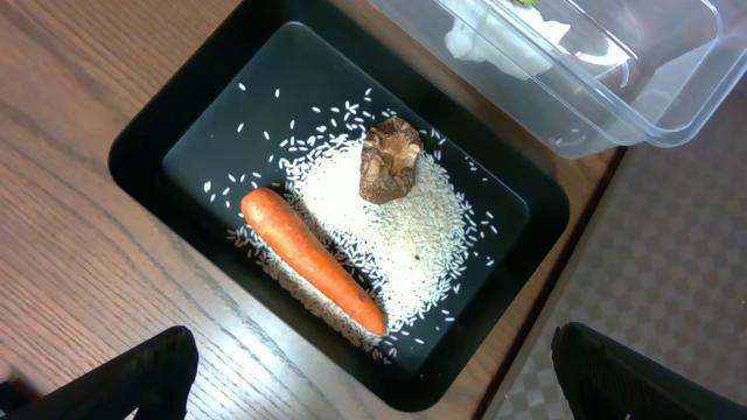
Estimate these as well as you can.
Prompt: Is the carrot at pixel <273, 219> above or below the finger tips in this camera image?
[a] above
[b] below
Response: a

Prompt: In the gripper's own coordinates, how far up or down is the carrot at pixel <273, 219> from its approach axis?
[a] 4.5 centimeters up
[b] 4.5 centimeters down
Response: b

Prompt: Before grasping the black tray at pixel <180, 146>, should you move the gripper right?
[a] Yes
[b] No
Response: b

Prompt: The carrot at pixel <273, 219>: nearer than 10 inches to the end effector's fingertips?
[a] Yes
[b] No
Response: a

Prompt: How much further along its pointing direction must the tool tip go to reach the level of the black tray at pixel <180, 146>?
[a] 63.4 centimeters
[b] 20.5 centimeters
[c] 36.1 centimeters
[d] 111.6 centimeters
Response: b

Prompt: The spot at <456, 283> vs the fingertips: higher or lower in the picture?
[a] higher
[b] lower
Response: a

